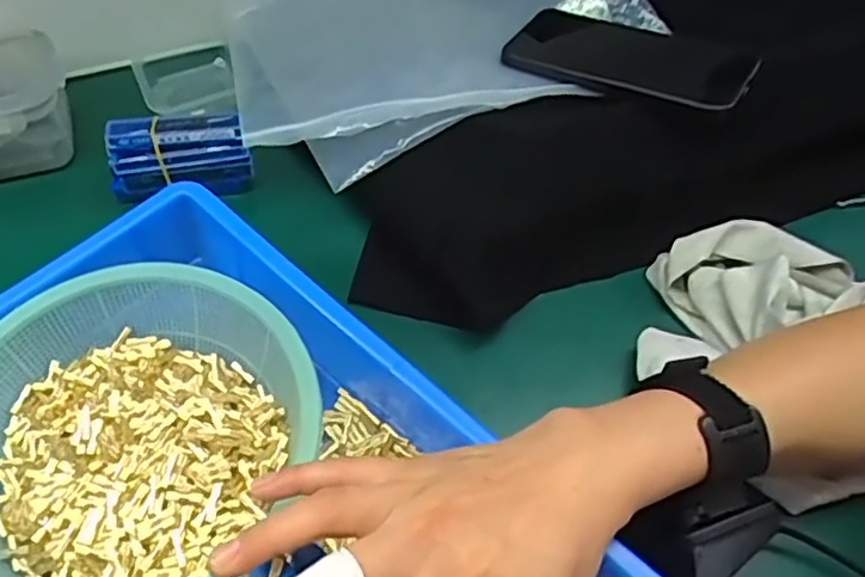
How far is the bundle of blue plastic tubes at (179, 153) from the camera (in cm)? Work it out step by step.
Opposite edges: (107, 163), (249, 150)
Actual size ~ 9.9 cm
Apparent size = sqrt((249 - 107)**2 + (163 - 150)**2) = 143 px
Focal length ~ 720 px
Distance from the camera = focal length * actual size / apparent size = 720 * 9.9 / 143 = 49.8 cm
